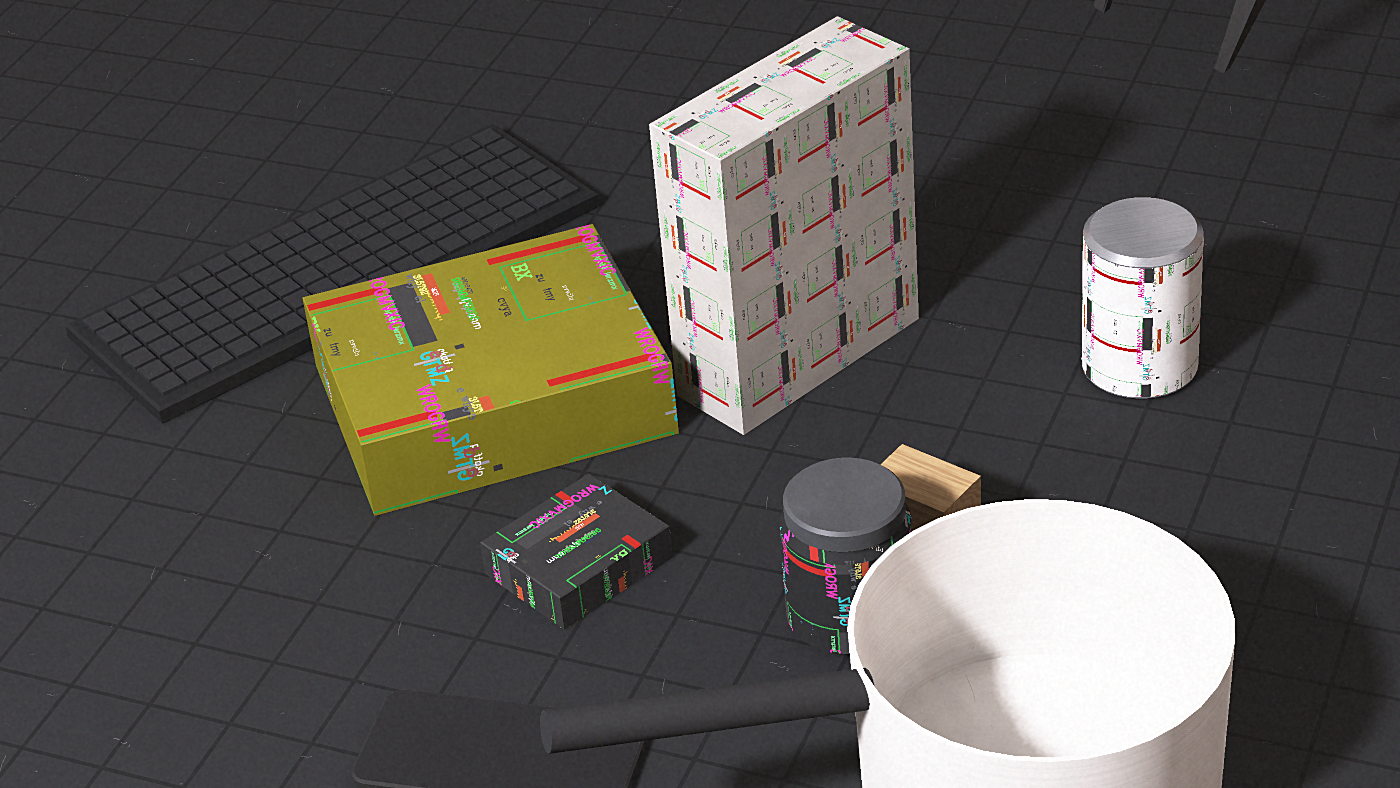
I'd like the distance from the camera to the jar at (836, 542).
Looks like 1.57 m.
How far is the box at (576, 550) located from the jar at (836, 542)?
About 0.18 m.
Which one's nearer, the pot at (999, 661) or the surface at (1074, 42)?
The nearer one is the pot at (999, 661).
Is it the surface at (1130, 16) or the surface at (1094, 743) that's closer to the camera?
the surface at (1094, 743)
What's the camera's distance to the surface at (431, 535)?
1.74 m from the camera.
